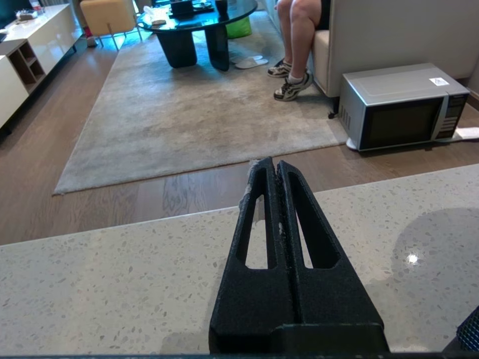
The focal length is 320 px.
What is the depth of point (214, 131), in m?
1.980
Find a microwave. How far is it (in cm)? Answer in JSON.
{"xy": [403, 102], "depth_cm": 145.7}
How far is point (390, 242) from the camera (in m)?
0.234
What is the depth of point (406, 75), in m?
1.626
